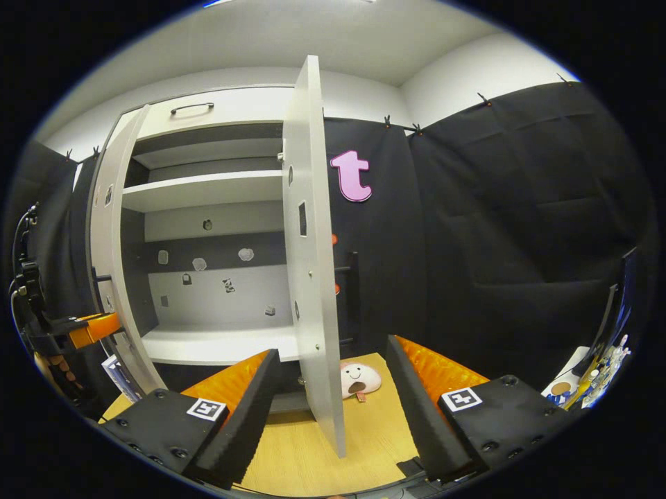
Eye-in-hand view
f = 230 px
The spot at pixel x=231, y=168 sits 65 cm from the camera.
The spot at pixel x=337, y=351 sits 20 cm from the camera.
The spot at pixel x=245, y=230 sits 70 cm from the camera.
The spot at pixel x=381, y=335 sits 101 cm from the camera.
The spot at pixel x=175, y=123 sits 34 cm from the camera.
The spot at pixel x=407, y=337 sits 107 cm from the camera.
